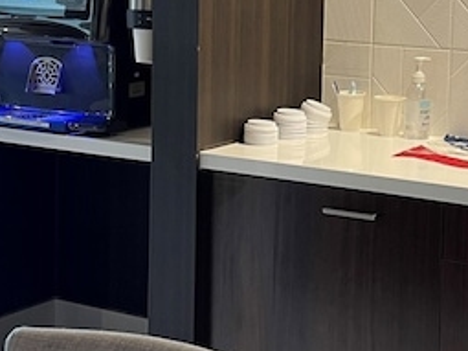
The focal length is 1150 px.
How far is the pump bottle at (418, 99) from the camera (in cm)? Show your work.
Endpoints: (420, 55), (417, 140)
Actual size ≈ 23.1 cm
Apparent size = √((420 - 417)² + (140 - 55)²) = 85 px
Distance from the camera = focal length · actual size / apparent size = 1150 · 23.1 / 85 = 312.5 cm
